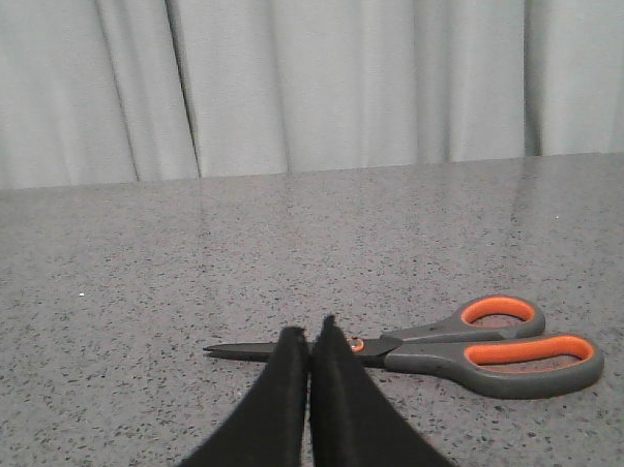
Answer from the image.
* **point (21, 10) observed depth:** 20 inches
* **point (457, 394) depth:** 10 inches
* **d(point (21, 10), point (272, 93)):** 10 inches
